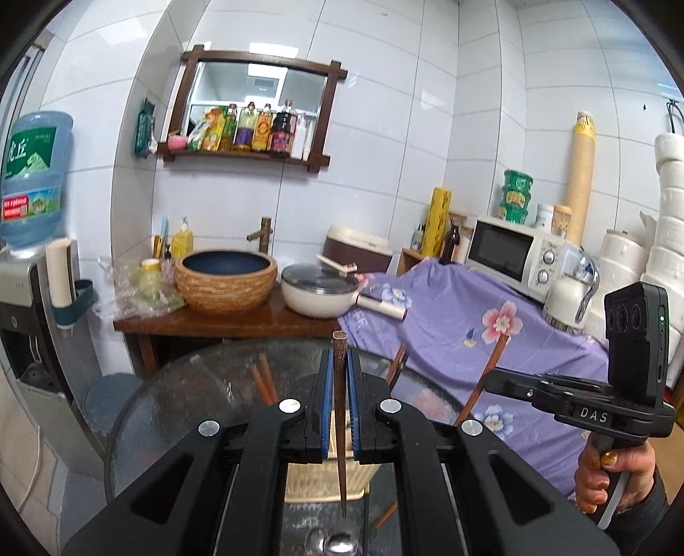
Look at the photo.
Looking at the spot at pixel <521, 448> and the spot at pixel <339, 138>, what sits nearer the lens is the spot at pixel <521, 448>.
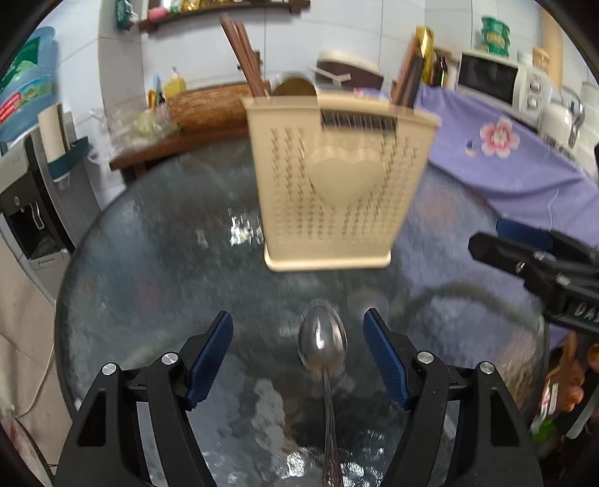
Looking at the spot at pixel <227, 151> and the spot at pixel <269, 341>, what sits nearer the lens is the spot at pixel <269, 341>.
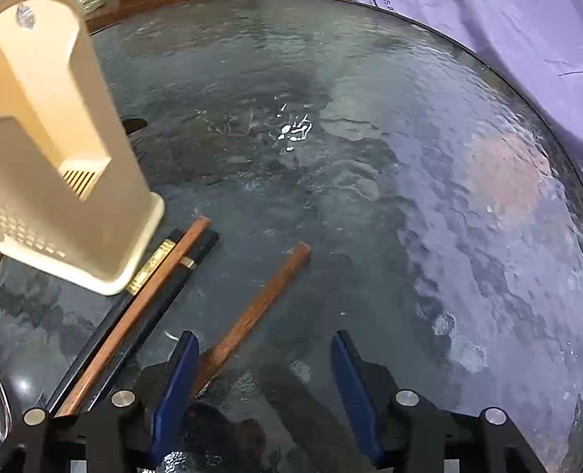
Looking at the spot at pixel <94, 256> and the spot at pixel <355, 22>, what sits nearer the lens is the spot at pixel <94, 256>.
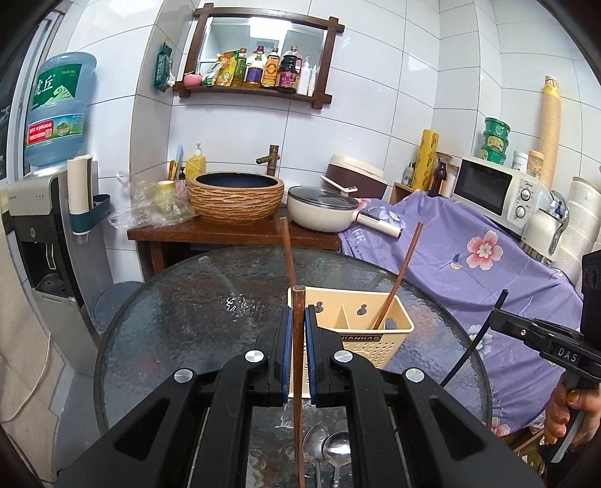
Looking at the spot at pixel <226, 106> and the spot at pixel <325, 262>, what sits nearer the lens is the spot at pixel <325, 262>.
